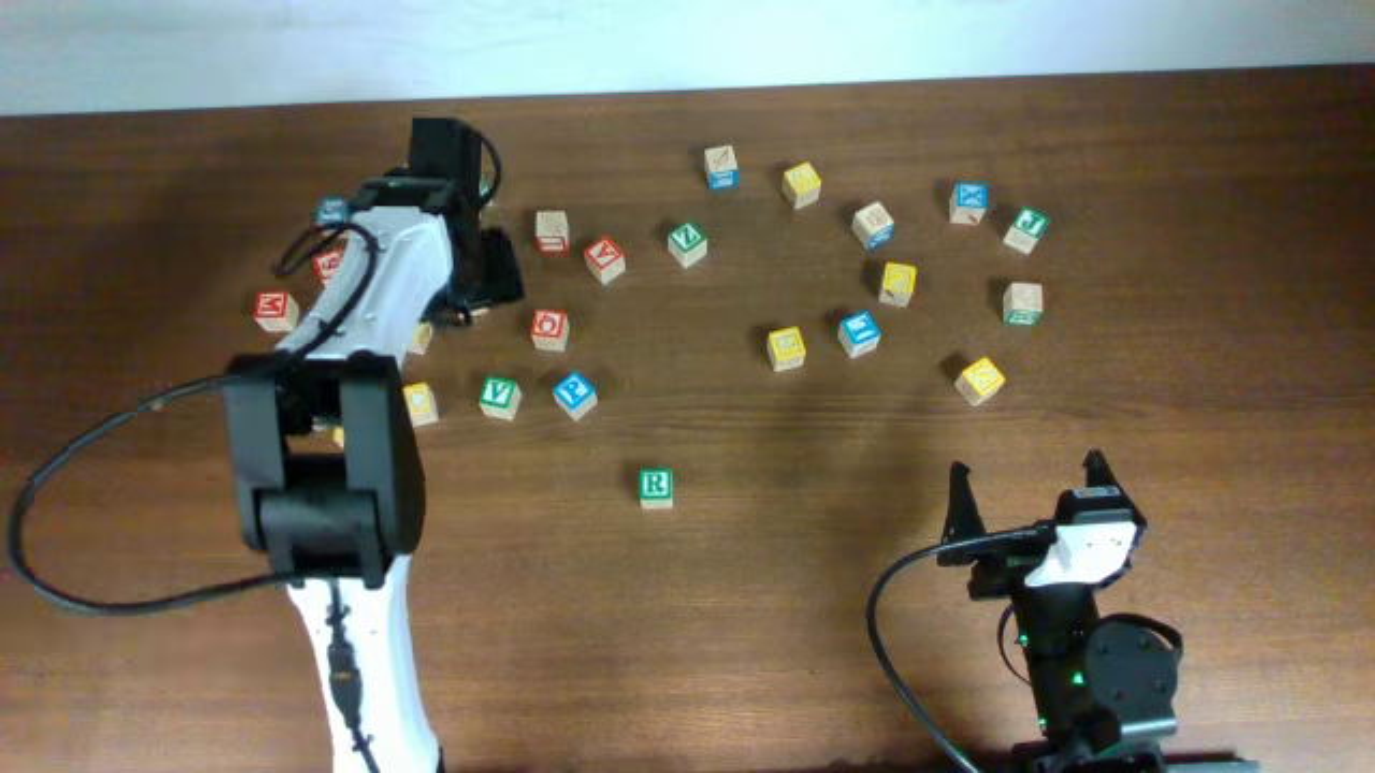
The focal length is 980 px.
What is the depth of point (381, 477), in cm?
55.4
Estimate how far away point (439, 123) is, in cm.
79.0
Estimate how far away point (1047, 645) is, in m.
0.69
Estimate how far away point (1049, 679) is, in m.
0.68
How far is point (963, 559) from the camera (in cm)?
73.0
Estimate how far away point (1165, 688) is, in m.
0.59
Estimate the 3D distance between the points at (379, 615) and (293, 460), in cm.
10.8
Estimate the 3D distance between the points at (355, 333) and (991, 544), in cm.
45.7
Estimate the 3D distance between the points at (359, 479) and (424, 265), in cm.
18.3
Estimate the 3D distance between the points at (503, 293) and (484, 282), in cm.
2.0
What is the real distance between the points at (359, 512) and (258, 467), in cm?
6.1
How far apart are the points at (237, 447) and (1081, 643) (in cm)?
52.0
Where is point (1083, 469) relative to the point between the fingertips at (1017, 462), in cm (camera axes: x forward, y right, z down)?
-0.9, 4.9, 0.4
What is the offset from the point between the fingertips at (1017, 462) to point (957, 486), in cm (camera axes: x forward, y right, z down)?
-1.8, -5.2, 1.7
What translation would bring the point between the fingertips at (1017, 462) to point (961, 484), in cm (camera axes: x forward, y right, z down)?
-2.7, -5.2, 1.4
